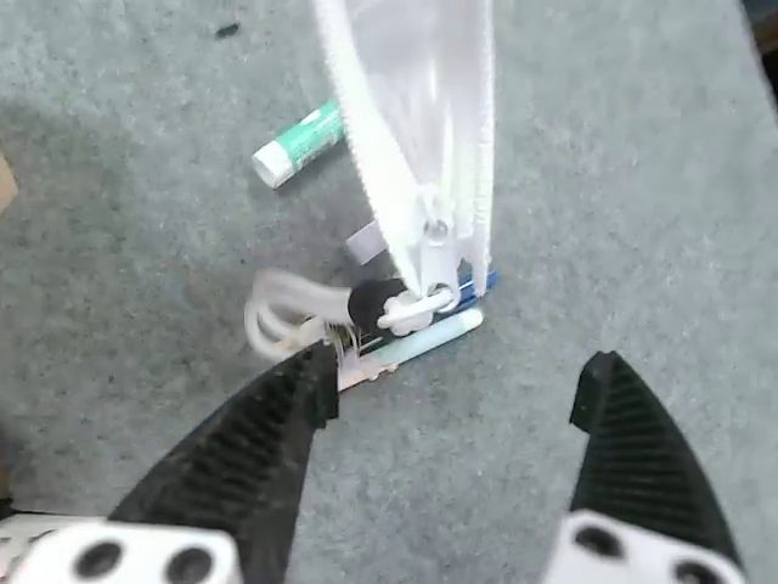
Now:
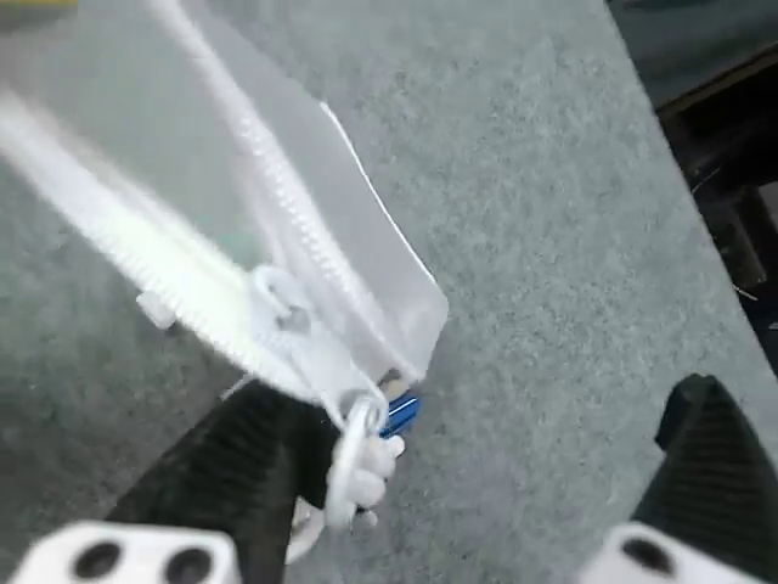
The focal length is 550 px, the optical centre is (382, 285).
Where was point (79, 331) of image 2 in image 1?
[200, 182]
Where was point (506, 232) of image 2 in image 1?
[591, 133]
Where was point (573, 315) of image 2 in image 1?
[649, 221]
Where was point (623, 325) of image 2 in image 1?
[696, 237]
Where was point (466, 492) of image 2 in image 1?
[535, 372]
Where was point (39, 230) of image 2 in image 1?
[166, 85]
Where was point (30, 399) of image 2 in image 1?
[158, 238]
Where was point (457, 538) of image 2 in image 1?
[524, 412]
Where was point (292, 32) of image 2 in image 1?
out of view
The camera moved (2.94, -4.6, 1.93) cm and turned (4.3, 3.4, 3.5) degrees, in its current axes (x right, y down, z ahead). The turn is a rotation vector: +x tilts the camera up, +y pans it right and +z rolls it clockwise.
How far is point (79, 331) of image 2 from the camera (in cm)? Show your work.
In image 1: (200, 182)
Lens distortion: small
Corrected for the turn = (200, 182) rotated by (-4.3, -3.4, -3.5) degrees = (160, 235)
Shift in y = 235 - 331 = -96 px
Pixels from centre = 235 - 285 = -50 px
Depth = (focal length * move down - pixels from centre * move ahead) / shift = (550 * (-4.6) - (-50) * 1.93) / (-96) = (-2530 - (-96.5)) / (-96) = -2433.5 / (-96) = 25.3 cm
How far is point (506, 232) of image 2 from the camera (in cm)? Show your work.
In image 1: (591, 133)
Lens distortion: small
Corrected for the turn = (591, 133) rotated by (-4.3, -3.4, -3.5) degrees = (543, 168)
Shift in y = 168 - 232 = -64 px
Pixels from centre = 168 - 285 = -117 px
Depth = (focal length * move down - pixels from centre * move ahead) / shift = (550 * (-4.6) - (-117) * 1.93) / (-64) = (-2530 - (-225.81)) / (-64) = -2304.19 / (-64) = 36.0 cm
